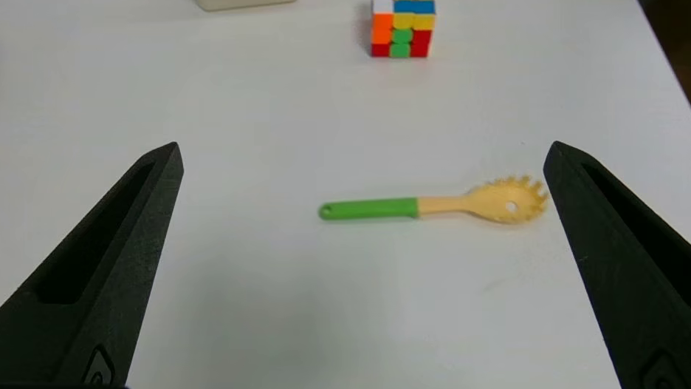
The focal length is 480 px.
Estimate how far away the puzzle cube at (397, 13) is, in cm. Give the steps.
Actual size: about 5.4 cm
Edge pixels: (372, 13), (434, 14)
Size in pixels = sqrt((434 - 372)^2 + (14 - 13)^2) = 62 px
Distance = focal length * actual size / size in pixels = 480 * 5.4 / 62 = 41.8 cm
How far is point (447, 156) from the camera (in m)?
0.41
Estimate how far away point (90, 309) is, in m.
0.07
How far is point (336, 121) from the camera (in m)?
0.44
